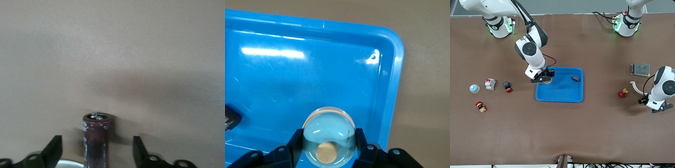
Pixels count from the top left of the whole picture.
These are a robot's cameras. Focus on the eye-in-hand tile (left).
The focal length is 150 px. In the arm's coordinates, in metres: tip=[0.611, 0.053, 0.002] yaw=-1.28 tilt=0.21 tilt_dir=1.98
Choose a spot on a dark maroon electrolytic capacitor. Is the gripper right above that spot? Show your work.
Dark maroon electrolytic capacitor: pixel (95, 127)
Going straight down, the gripper lands at: (97, 145)
Error right in the picture ≈ 0.005 m
Error up in the picture ≈ 0.030 m
Picture right, in the arm's axes = (cos(yaw), sin(yaw)) = (cos(-1.28), sin(-1.28)) = (0.287, -0.958)
Picture up, in the arm's axes = (-sin(yaw), cos(yaw)) = (0.958, 0.287)
Move = error right * picture right + error up * picture up = 0.005 * (0.287, -0.958) + 0.030 * (0.958, 0.287) = (0.030, 0.004) m
New position = tip + move = (0.611, 0.053) + (0.030, 0.004) = (0.641, 0.057) m
Distance to move = sqrt(0.030^2 + 0.004^2) = 0.030 m
Lined up (within 0.02 m)? 0.030 >= 0.02, so no
